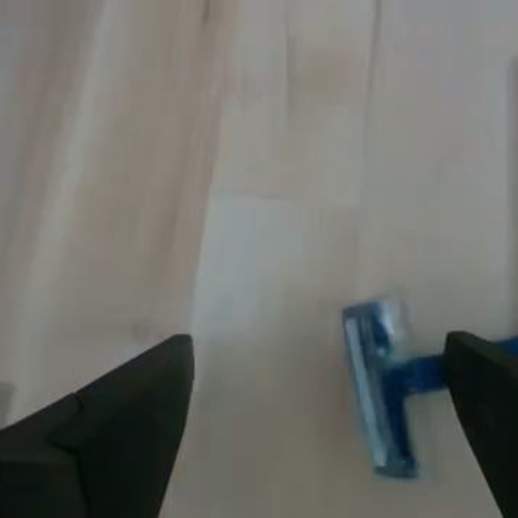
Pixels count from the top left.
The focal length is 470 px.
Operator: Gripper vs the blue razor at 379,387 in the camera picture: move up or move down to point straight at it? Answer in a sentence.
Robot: In this camera frame, the fingers aim at the blue razor at 379,387 once they move down.
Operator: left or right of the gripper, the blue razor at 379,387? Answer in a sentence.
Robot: To reach the blue razor at 379,387, the hand has to go right.
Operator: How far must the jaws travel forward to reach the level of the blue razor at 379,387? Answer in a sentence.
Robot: Along the tool axis, the blue razor at 379,387 sits beyond the tool tip by 0.006 m.
